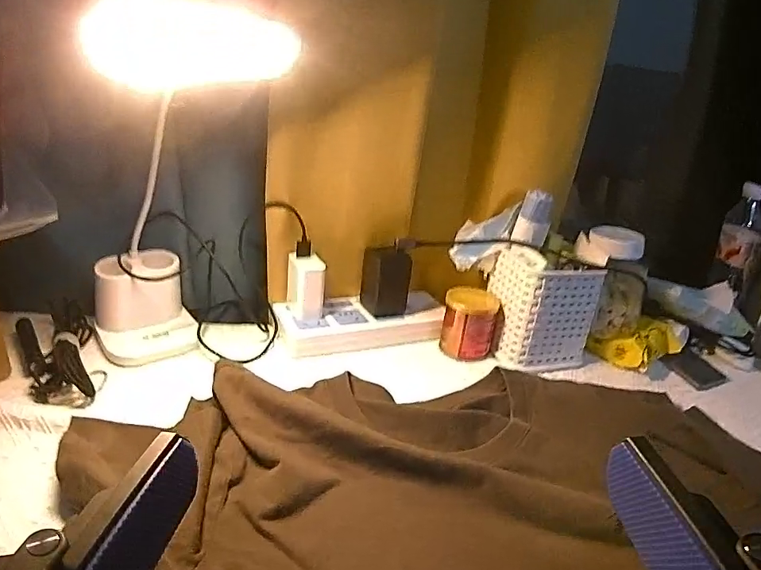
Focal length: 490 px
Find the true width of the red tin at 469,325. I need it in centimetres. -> roughly 5.6 centimetres
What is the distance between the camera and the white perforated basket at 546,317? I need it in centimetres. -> roughly 47.3 centimetres
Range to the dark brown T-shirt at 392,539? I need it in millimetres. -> roughly 286 millimetres
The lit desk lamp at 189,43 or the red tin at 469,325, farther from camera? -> the red tin
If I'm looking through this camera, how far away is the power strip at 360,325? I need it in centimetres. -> roughly 49.5 centimetres
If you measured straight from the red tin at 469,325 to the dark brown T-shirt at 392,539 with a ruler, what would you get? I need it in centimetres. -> roughly 25.4 centimetres
